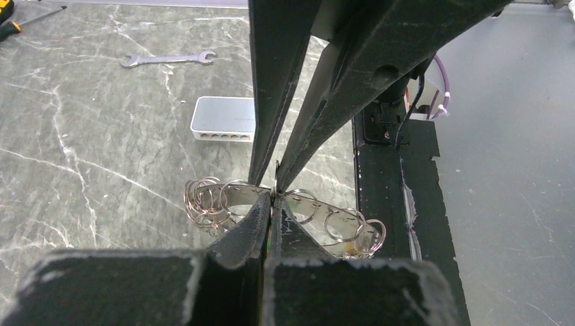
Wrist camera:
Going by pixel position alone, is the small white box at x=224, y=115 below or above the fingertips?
The small white box at x=224, y=115 appears above the fingertips in the 2D image.
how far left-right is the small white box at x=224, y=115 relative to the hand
The left-right offset of the small white box with respect to the end effector is 3.6 in left.
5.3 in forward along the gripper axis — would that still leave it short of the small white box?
yes
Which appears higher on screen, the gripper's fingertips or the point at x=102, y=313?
In the frame, the gripper's fingertips appear higher than the point at x=102, y=313.
